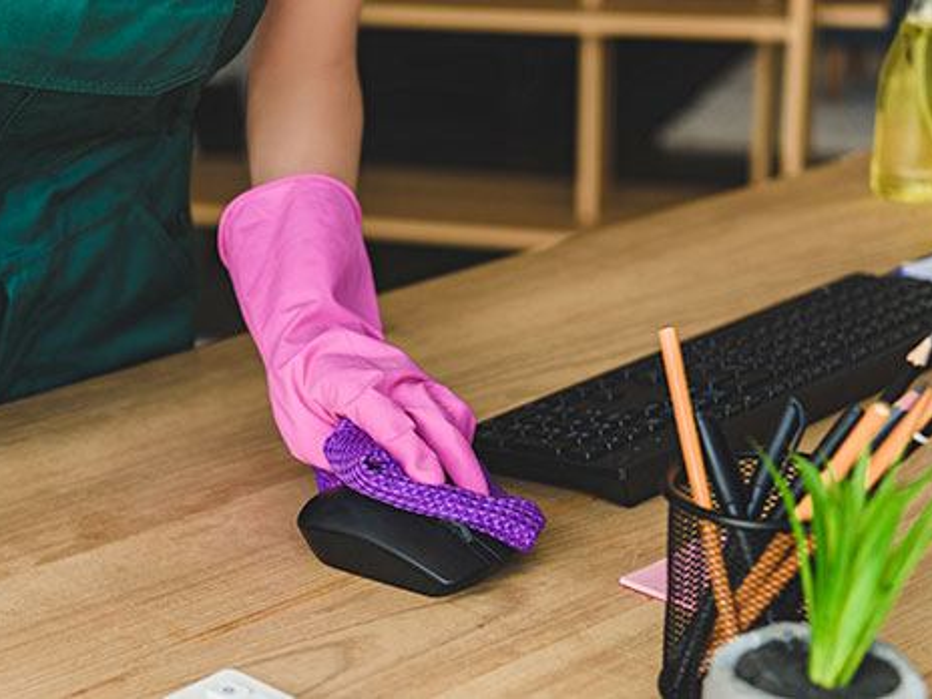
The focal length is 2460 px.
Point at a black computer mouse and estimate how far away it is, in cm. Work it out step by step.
Location: (398, 543)
Edge pixels: (298, 519), (497, 567)
Size in the image = sqrt((497 - 298)^2 + (567 - 519)^2) = 205 px
Actual size: about 10.9 cm
Depth = focal length * actual size / size in the image = 2460 * 10.9 / 205 = 130.8 cm
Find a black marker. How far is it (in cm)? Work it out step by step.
Location: (778, 452)
Edge pixels: (750, 513), (798, 402)
Size in the image = sqrt((798 - 750)^2 + (513 - 402)^2) = 121 px
Actual size: about 5.5 cm
Depth = focal length * actual size / size in the image = 2460 * 5.5 / 121 = 111.8 cm
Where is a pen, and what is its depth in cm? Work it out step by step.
Location: (697, 481)
Edge pixels: (665, 328), (730, 637)
Size in the image = sqrt((730 - 665)^2 + (637 - 328)^2) = 316 px
Actual size: about 15.0 cm
Depth = focal length * actual size / size in the image = 2460 * 15.0 / 316 = 116.8 cm
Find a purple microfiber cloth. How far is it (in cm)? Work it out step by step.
Location: (420, 497)
Edge pixels: (326, 452), (539, 533)
Size in the image = sqrt((539 - 326)^2 + (533 - 452)^2) = 228 px
Actual size: about 12.3 cm
Depth = focal length * actual size / size in the image = 2460 * 12.3 / 228 = 132.7 cm
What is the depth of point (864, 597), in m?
1.028
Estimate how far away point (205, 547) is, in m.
1.377
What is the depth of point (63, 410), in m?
1.619
